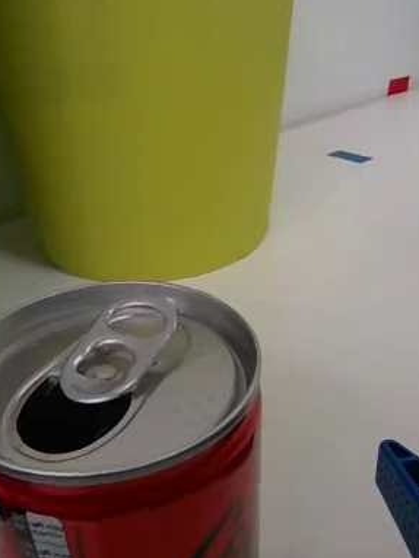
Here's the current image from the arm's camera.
what is distance of the can located at (x=116, y=516) to the camera 7.7 cm
I'd like the distance from the camera to the spot at pixel (x=212, y=25). 27.3 cm
Quick sanity check: the spot at pixel (x=229, y=240) more than 20 cm out from the camera? True or false? True
So how far away from us is the spot at pixel (x=408, y=190) in this picture? 44.7 cm
